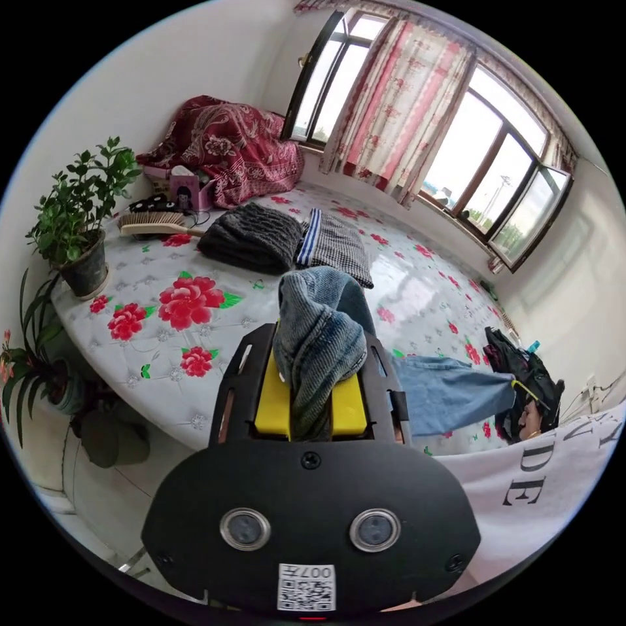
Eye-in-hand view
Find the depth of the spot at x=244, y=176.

Roughly 0.94 m

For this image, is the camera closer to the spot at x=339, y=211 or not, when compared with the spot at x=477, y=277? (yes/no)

Yes

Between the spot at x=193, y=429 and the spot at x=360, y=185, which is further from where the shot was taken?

The spot at x=360, y=185

